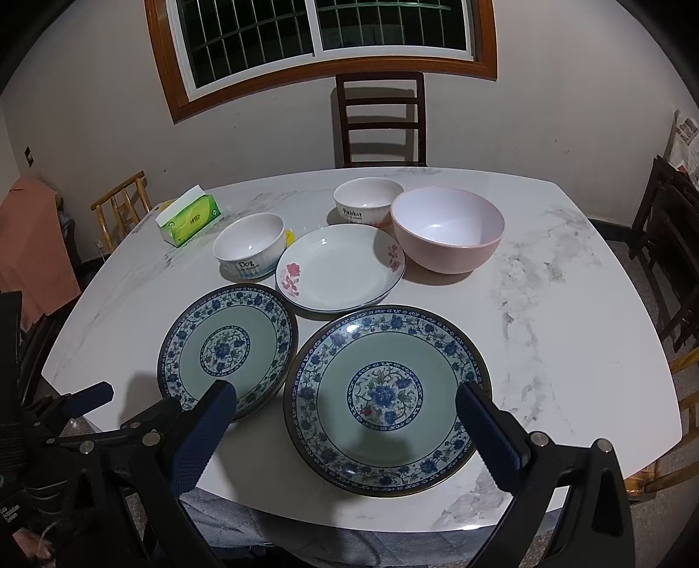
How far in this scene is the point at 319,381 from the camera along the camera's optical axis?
0.26 metres

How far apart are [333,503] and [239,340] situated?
0.22 m

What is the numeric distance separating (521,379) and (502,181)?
518 millimetres

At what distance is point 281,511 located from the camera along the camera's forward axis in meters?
0.18

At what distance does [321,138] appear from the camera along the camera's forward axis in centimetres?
105.1

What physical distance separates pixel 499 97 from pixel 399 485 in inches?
54.01

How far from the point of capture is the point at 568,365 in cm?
23.0

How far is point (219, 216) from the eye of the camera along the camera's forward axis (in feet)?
1.83

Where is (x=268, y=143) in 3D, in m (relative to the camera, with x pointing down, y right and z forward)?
(-0.745, -0.361, 1.061)

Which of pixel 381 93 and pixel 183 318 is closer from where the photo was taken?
pixel 183 318

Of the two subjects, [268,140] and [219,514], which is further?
[268,140]

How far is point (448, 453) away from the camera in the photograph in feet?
0.63

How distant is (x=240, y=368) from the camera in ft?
0.93

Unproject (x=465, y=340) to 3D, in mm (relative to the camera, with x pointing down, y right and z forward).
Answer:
(39, 123, 254)

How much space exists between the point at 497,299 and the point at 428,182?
351 mm

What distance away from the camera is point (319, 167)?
116.1cm

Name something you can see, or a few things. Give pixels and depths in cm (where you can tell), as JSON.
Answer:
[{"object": "Rabbit bowl", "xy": [367, 201]}, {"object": "dark chair", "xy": [382, 126], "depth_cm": 89.9}, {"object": "pink bowl", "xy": [447, 227], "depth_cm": 38.0}, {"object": "window", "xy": [321, 34]}, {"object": "white dish", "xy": [341, 266], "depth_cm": 38.1}]

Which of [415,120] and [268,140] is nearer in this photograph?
[415,120]
